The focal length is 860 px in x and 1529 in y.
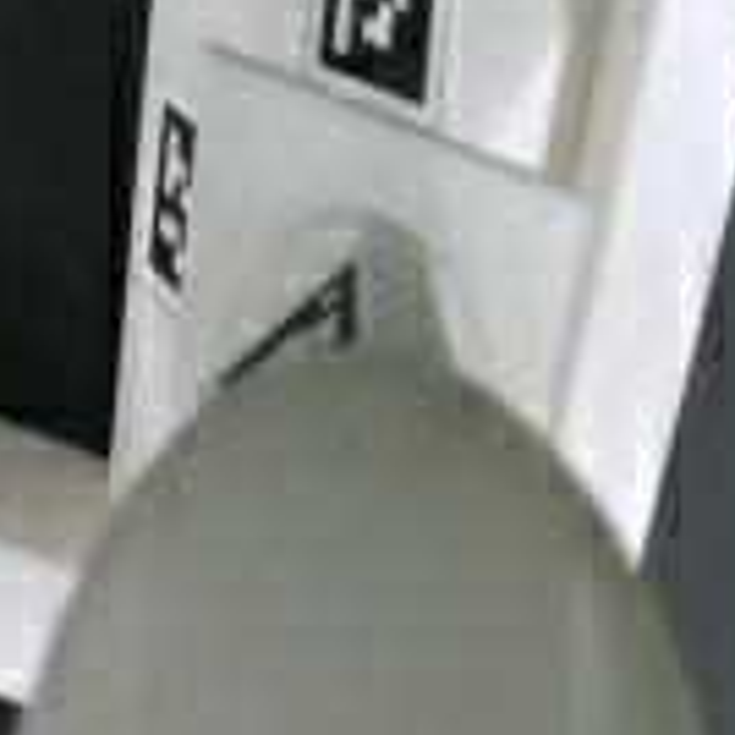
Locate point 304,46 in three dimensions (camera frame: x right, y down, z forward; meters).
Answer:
(-0.012, -0.033, 0.160)

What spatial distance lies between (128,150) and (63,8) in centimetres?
2.1

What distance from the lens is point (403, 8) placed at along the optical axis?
16.4cm

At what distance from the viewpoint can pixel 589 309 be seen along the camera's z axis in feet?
0.543

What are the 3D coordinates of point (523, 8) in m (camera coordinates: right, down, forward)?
(0.030, -0.038, 0.169)

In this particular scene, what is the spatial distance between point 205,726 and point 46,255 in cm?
13.7

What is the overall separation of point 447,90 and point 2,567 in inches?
4.01

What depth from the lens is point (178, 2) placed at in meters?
0.163

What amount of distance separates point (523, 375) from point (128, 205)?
0.095 metres

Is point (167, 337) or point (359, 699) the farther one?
point (167, 337)

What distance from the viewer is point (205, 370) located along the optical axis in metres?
0.128

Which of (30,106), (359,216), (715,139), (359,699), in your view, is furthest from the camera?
(30,106)

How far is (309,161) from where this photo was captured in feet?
0.404

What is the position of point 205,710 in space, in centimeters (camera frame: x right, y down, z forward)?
(-1.3, 1.5, 6.6)

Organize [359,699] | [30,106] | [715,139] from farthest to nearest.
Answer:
[30,106] > [715,139] > [359,699]

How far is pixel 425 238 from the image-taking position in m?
0.127

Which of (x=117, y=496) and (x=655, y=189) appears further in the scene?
(x=117, y=496)

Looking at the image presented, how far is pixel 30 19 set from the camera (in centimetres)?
17.6

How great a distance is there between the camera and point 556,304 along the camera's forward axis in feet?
0.427

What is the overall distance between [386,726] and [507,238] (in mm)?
69

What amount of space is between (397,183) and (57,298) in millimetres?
98

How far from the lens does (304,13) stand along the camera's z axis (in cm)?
16.0
